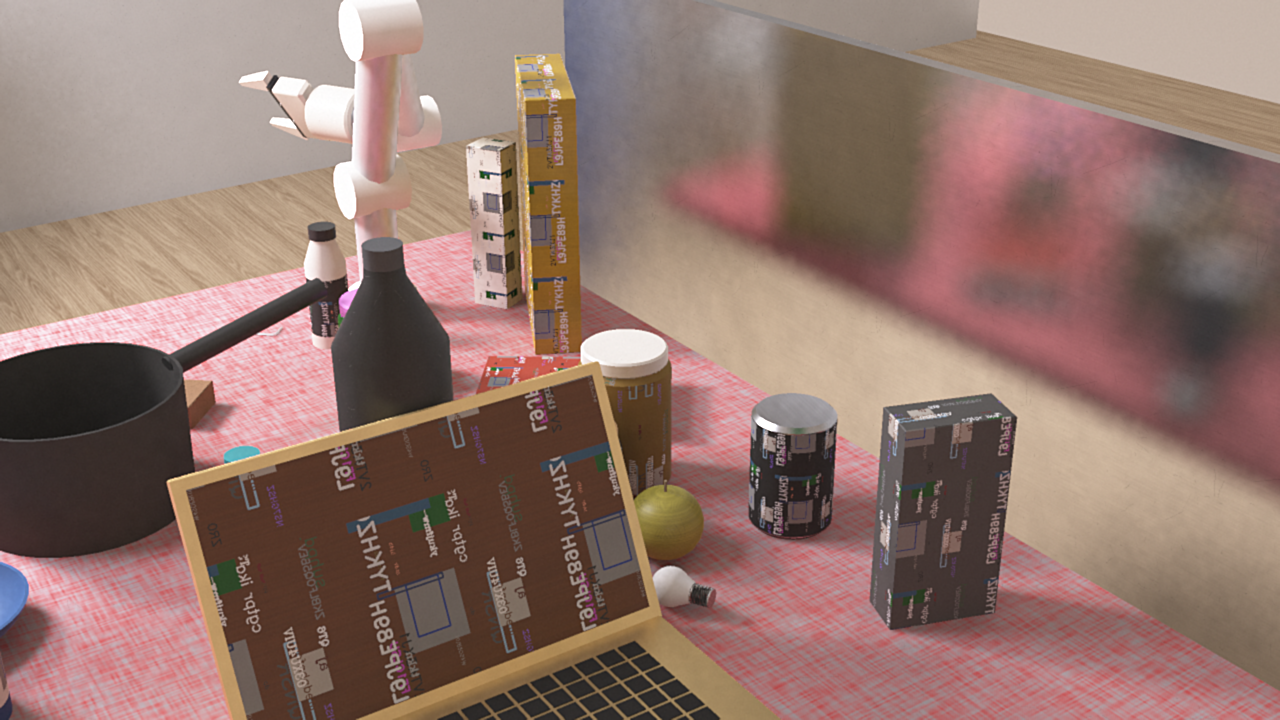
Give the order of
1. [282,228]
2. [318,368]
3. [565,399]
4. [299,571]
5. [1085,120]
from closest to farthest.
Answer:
[299,571], [565,399], [1085,120], [318,368], [282,228]

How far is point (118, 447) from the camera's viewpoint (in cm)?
124.3

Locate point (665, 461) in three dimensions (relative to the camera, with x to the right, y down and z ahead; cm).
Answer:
(2.3, 9.3, 134.9)

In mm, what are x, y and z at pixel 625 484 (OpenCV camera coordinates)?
(-11, 98, 1152)

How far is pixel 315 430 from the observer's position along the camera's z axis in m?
1.473

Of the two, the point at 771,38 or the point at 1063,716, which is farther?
the point at 771,38

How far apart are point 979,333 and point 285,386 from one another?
72.4 cm

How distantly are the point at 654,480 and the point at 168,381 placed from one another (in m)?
0.464

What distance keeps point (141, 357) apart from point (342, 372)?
400 mm

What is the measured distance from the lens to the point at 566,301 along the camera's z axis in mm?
1609

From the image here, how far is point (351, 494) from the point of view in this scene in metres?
1.041

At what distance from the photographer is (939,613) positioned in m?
1.165

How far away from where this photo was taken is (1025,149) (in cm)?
135.9

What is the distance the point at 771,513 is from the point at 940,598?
176mm

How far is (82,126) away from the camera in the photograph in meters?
4.362

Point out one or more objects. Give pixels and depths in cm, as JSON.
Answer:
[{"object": "pot", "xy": [112, 463], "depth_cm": 124.4}, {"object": "jar", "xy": [637, 400], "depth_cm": 130.0}]

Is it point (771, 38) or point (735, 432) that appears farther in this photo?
point (771, 38)

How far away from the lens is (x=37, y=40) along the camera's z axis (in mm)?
4205
